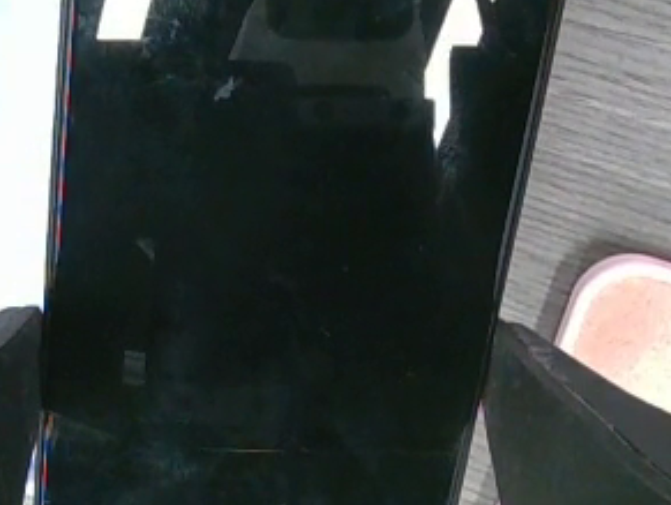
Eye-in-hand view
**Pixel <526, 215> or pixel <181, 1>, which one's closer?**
Pixel <181, 1>.

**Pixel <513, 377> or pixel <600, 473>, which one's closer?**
Pixel <600, 473>.

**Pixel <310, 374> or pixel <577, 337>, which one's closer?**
Pixel <310, 374>.

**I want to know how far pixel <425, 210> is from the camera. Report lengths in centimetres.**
13.6 centimeters.

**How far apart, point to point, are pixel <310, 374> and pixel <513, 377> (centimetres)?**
3.1 centimeters.

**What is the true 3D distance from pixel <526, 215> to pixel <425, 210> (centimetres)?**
9.2 centimeters.

